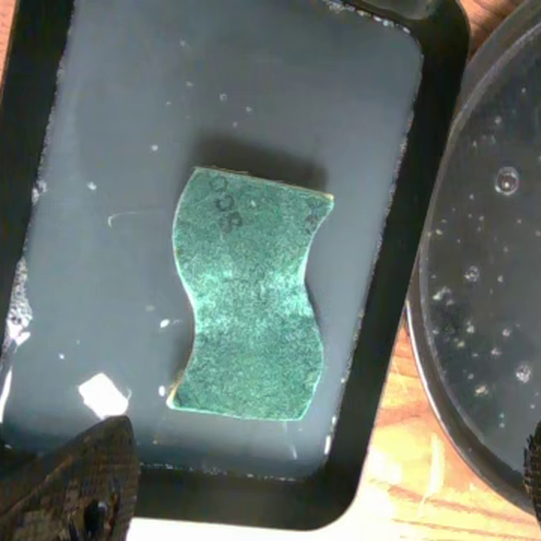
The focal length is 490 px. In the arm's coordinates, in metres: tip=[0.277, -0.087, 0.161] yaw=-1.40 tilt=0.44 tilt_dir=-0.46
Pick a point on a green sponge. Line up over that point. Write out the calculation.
Green sponge: at (247, 293)
Where the gripper would land: (252, 310)
Gap right in the picture: about -0.002 m
Gap up in the picture: about 0.008 m
Picture right, in the arm's axes = (cos(yaw), sin(yaw)) = (cos(-1.40), sin(-1.40)) = (0.170, -0.985)
Picture up, in the arm's axes = (-sin(yaw), cos(yaw)) = (0.985, 0.170)
Move = gap right * picture right + gap up * picture up = -0.002 * (0.170, -0.985) + 0.008 * (0.985, 0.170) = (0.008, 0.003) m
Goal = tip + move = (0.277, -0.087) + (0.008, 0.003) = (0.285, -0.084) m
Distance to move = sqrt(0.008^2 + 0.003^2) = 0.009 m
Already lined up (within 0.02 m)? 0.009 < 0.02, so yes
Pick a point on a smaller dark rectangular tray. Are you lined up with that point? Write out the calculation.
Smaller dark rectangular tray: at (74, 136)
Where the gripper would land: (252, 310)
Gap right in the picture: about -0.079 m
Gap up in the picture: about 0.082 m
Picture right, in the arm's axes = (cos(yaw), sin(yaw)) = (cos(-1.40), sin(-1.40)) = (0.170, -0.985)
Picture up, in the arm's axes = (-sin(yaw), cos(yaw)) = (0.985, 0.170)
Move = gap right * picture right + gap up * picture up = -0.079 * (0.170, -0.985) + 0.082 * (0.985, 0.170) = (0.067, 0.092) m
Goal = tip + move = (0.277, -0.087) + (0.067, 0.092) = (0.344, 0.005) m
Distance to move = sqrt(0.067^2 + 0.092^2) = 0.114 m
Lined up (within 0.02 m)? 0.114 >= 0.02, so no
